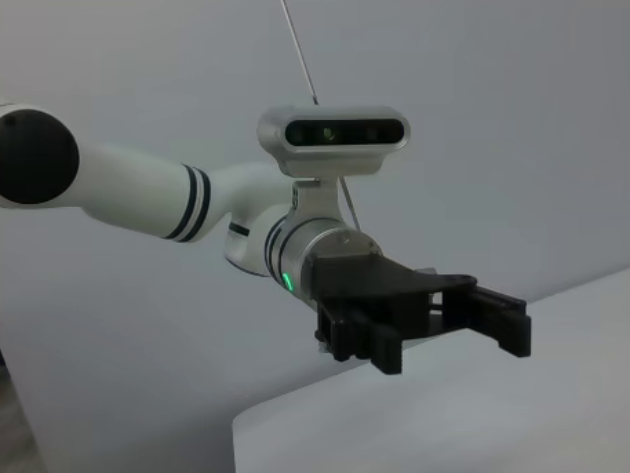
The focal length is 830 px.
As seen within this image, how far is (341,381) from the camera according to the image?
889 millimetres

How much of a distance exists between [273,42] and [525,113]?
29.2 centimetres

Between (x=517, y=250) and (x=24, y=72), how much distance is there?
1.857 feet

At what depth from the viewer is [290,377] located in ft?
3.074

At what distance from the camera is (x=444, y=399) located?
0.743 m

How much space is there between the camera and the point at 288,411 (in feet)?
2.786

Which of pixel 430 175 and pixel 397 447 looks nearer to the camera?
pixel 397 447

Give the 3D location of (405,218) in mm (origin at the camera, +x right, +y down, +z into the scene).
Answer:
(102, -20, 929)

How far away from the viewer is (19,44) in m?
0.856

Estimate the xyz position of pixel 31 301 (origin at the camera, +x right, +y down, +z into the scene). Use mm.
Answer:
(-301, 68, 896)

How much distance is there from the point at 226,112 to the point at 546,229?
0.383m

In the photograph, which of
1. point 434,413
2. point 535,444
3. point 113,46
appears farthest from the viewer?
point 113,46

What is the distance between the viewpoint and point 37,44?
858mm

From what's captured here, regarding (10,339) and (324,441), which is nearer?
(324,441)

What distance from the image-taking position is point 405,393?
2.580ft

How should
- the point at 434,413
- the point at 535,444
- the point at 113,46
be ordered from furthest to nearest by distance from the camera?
the point at 113,46
the point at 434,413
the point at 535,444

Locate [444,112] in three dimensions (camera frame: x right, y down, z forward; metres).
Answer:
(0.143, -0.138, 0.918)

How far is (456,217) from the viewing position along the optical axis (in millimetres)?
935

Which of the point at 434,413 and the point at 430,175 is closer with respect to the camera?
the point at 434,413

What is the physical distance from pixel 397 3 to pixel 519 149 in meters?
0.212

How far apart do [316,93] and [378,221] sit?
0.157 metres

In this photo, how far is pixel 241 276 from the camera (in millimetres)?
919

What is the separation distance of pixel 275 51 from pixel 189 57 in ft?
0.297
